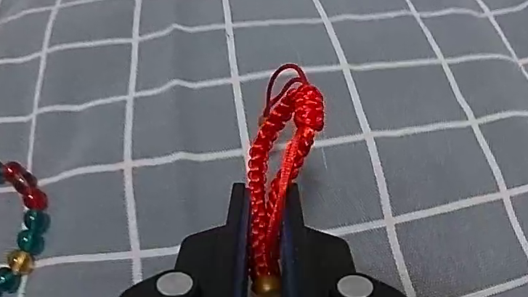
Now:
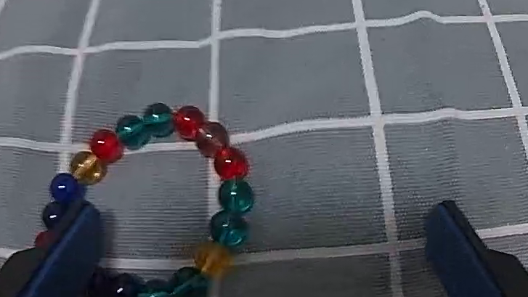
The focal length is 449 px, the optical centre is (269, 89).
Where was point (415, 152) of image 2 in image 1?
[153, 186]
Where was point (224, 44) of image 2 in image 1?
[40, 117]
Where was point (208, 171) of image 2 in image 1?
[22, 205]
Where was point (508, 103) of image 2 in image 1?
[238, 145]
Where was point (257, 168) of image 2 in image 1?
[52, 201]
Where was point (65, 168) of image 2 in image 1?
out of view
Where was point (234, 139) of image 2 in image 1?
[40, 183]
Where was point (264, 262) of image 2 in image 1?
[51, 264]
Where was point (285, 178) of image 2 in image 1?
[67, 208]
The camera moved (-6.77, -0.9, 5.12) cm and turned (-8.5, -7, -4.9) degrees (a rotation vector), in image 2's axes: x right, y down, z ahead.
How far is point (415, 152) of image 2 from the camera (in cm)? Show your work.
Same point in image 1: (153, 186)
Lens distortion: too large to triangulate
Depth by eye: about 12.5 cm
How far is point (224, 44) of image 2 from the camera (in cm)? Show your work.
Same point in image 1: (40, 117)
Lens distortion: too large to triangulate
Depth by eye: about 14.9 cm
